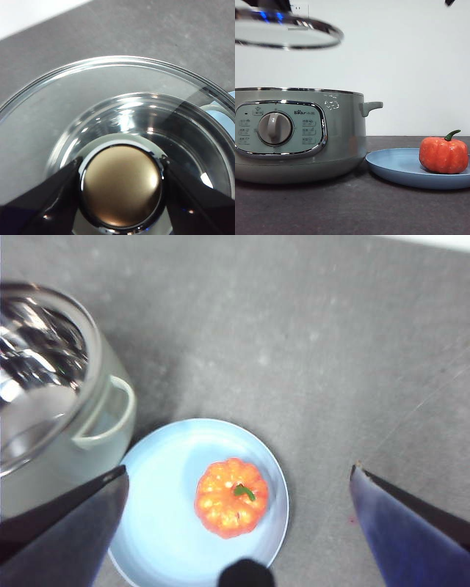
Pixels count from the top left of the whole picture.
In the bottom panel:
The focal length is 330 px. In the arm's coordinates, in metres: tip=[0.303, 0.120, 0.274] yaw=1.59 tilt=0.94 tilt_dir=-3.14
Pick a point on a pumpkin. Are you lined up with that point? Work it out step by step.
Pumpkin: pixel (231, 496)
Spot straight below the gripper: (230, 565)
Error right in the picture ~ -0.002 m
Error up in the picture ~ 0.056 m
Picture right, in the arm's axes = (cos(yaw), sin(yaw)) = (cos(1.59), sin(1.59)) = (-0.019, 1.000)
Picture up, in the arm's axes = (-sin(yaw), cos(yaw)) = (-1.000, -0.019)
Move = error right * picture right + error up * picture up = -0.002 * (-0.019, 1.000) + 0.056 * (-1.000, -0.019) = (-0.056, -0.003) m
Target = tip + move = (0.303, 0.120) + (-0.056, -0.003) = (0.247, 0.117) m
Distance to move = sqrt((-0.056)**2 + (-0.003)**2) = 0.056 m
Lined up (within 0.02 m)? 0.056 >= 0.02, so no
